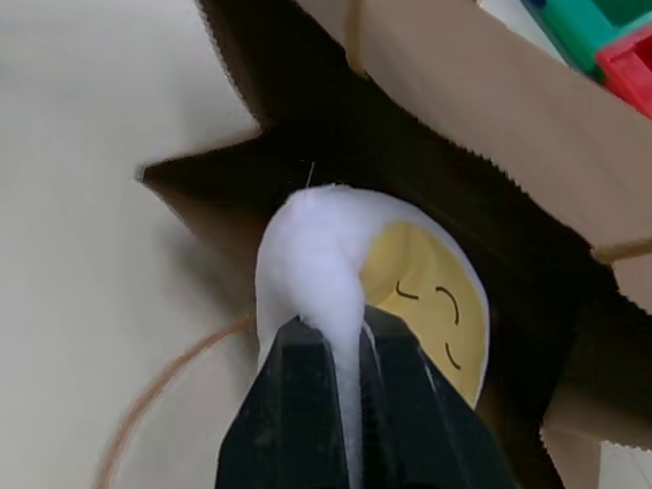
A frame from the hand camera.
Which is closest to the camera between the white egg plush toy at pixel (399,289) and point (260,388)?
1) point (260,388) 2) the white egg plush toy at pixel (399,289)
=> 1)
Work out whether point (139,391) or point (449,317) is the more distant one.
1) point (139,391) 2) point (449,317)
=> 1)
Please tell me the depth of point (551,38) as seen from the camera.
1) 0.454 meters 2) 0.683 meters
=> 1)
